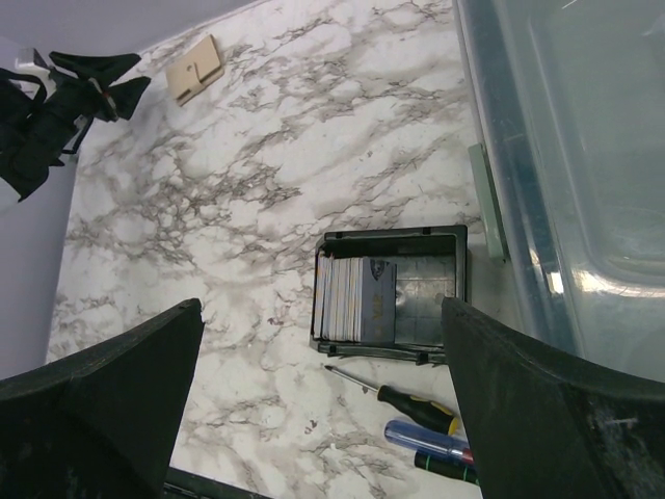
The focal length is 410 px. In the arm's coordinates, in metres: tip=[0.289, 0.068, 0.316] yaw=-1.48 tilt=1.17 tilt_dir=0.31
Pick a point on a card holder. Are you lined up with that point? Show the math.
Card holder: pixel (390, 235)
Where the gripper would land if lowered straight down: (473, 333)
Gap right in the picture ~ -0.053 m
Gap up in the picture ~ 0.090 m
Picture right, in the arm's axes = (cos(yaw), sin(yaw)) = (cos(-1.48), sin(-1.48)) = (0.091, -0.996)
Picture up, in the arm's axes = (-sin(yaw), cos(yaw)) = (0.996, 0.091)
Move = gap right * picture right + gap up * picture up = -0.053 * (0.091, -0.996) + 0.090 * (0.996, 0.091) = (0.085, 0.061) m
Goal = tip + move = (0.289, 0.068) + (0.085, 0.061) = (0.374, 0.129) m
Distance to move = sqrt(0.085**2 + 0.061**2) = 0.105 m
Lined up (within 0.02 m)? 0.105 >= 0.02, so no
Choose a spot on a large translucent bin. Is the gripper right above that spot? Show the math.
Large translucent bin: pixel (582, 156)
Where the gripper would land if lowered straight down: (473, 333)
Gap right in the picture ~ 0.099 m
Gap up in the picture ~ 0.079 m
Picture right, in the arm's axes = (cos(yaw), sin(yaw)) = (cos(-1.48), sin(-1.48)) = (0.091, -0.996)
Picture up, in the arm's axes = (-sin(yaw), cos(yaw)) = (0.996, 0.091)
Move = gap right * picture right + gap up * picture up = 0.099 * (0.091, -0.996) + 0.079 * (0.996, 0.091) = (0.088, -0.091) m
Goal = tip + move = (0.289, 0.068) + (0.088, -0.091) = (0.377, -0.023) m
Distance to move = sqrt(0.088**2 + (-0.091)**2) = 0.127 m
Lined up (within 0.02 m)? 0.127 >= 0.02, so no
